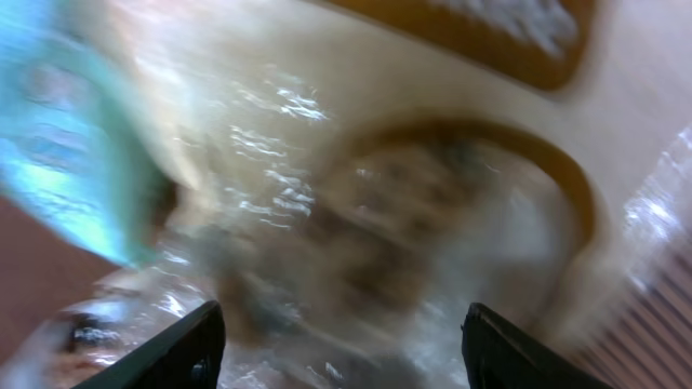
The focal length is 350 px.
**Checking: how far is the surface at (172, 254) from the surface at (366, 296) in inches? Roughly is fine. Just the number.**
3

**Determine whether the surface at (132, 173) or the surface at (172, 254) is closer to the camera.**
surface at (132, 173)

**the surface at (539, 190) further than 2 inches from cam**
yes

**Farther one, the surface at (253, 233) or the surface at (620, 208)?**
surface at (253, 233)

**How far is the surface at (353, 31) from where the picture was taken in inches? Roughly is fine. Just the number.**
4

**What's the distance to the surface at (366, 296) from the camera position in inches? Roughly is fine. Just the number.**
5

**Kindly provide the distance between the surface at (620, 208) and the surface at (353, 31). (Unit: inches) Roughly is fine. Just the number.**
3

